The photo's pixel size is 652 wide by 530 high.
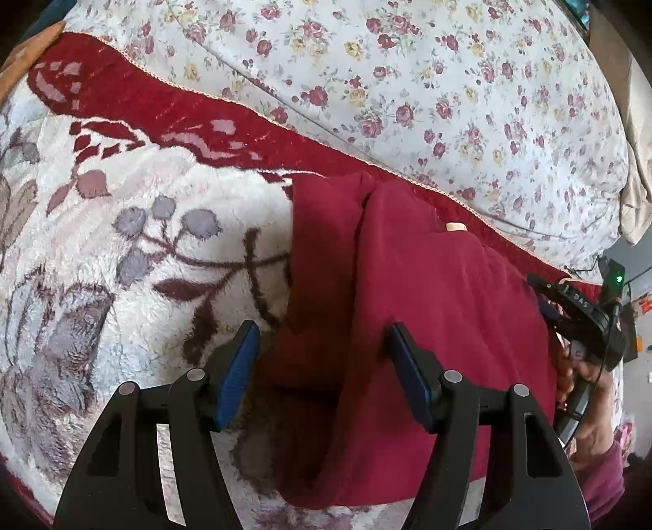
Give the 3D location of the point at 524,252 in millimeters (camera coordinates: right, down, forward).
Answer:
(405, -31, 385)

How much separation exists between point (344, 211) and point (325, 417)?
0.397 ft

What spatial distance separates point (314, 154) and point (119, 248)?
211mm

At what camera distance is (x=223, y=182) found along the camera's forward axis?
0.172 m

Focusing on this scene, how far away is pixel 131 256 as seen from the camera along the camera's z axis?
0.116 metres

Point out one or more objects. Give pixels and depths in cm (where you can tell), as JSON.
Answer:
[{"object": "fleece blanket", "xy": [122, 253], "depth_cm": 11.2}, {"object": "dark red garment", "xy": [440, 310]}, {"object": "beige label", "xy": [455, 226]}, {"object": "floral sheet", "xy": [408, 82], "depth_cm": 23.6}]

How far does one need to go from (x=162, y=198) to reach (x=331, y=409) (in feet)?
0.542

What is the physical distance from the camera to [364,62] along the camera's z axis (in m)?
0.223

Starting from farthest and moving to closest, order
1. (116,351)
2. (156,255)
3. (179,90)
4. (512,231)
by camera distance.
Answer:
1. (512,231)
2. (179,90)
3. (156,255)
4. (116,351)

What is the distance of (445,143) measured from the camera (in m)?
0.280

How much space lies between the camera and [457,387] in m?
0.066

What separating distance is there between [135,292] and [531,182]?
53.7cm

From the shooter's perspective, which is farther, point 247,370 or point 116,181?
point 116,181

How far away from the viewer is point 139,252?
120 millimetres

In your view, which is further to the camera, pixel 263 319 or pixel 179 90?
pixel 179 90

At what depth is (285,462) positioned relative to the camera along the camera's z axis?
0.097 m

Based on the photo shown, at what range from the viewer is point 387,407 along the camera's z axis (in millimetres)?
96

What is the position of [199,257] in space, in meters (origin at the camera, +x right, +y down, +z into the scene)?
(-0.073, -0.006, 0.135)
